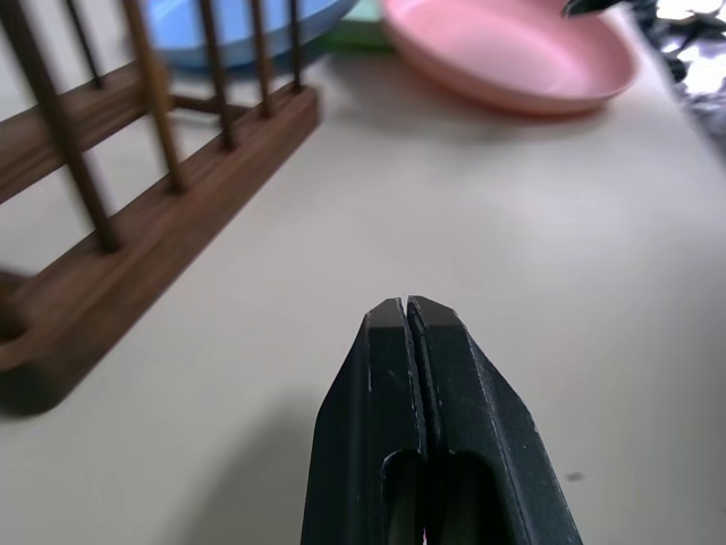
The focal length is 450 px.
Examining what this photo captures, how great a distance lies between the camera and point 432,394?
2.53 inches

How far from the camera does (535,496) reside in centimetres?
5.5

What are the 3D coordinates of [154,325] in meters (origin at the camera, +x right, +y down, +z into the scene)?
(-0.076, 0.019, 0.162)

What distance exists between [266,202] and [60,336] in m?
0.113

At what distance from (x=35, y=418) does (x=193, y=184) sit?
0.099 meters

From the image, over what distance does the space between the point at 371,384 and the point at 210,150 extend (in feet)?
0.554

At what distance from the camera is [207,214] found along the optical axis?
0.185m

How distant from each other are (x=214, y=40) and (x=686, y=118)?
32.7 cm

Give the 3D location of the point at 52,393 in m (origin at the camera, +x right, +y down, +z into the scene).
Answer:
(-0.093, 0.036, 0.132)

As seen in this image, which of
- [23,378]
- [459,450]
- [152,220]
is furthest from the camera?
[152,220]

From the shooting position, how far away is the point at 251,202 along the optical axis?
0.720 ft

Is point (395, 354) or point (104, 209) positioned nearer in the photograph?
point (395, 354)

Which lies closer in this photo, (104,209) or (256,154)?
(104,209)

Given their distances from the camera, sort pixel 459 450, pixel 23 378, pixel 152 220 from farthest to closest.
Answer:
pixel 152 220 > pixel 23 378 > pixel 459 450

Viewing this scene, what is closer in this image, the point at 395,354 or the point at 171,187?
the point at 395,354

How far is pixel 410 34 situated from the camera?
0.884 feet

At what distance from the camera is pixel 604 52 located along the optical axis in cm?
33.3

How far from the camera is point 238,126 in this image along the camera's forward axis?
0.219 m

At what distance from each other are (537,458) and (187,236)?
0.509ft

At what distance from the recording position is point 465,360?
0.069 metres

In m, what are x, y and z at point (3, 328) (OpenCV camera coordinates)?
(-0.100, 0.015, 0.122)

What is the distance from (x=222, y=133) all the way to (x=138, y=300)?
0.085 metres

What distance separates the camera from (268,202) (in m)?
0.221
